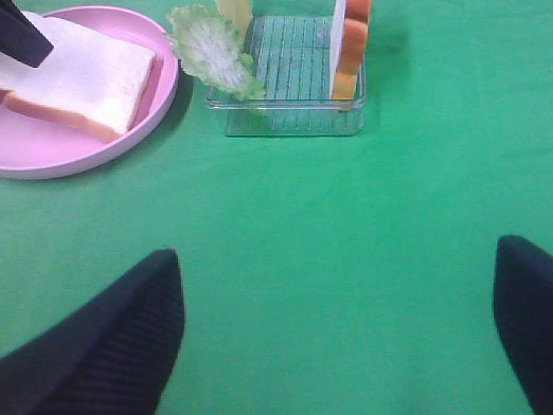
Prompt: tcp to the bread near (87, 87) along the approach axis, how far
In centimetres, please.
Response: 35.8

Prompt: how far is the plate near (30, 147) away from the gripper tips
In centimetres, please.
Response: 42.2

Prompt: Is the gap between the fingertips and the lettuce smaller than 10 cm?
Response: no

Prompt: With respect to the gripper, is the bread near (87, 87) located on the left or on the right?
Response: left

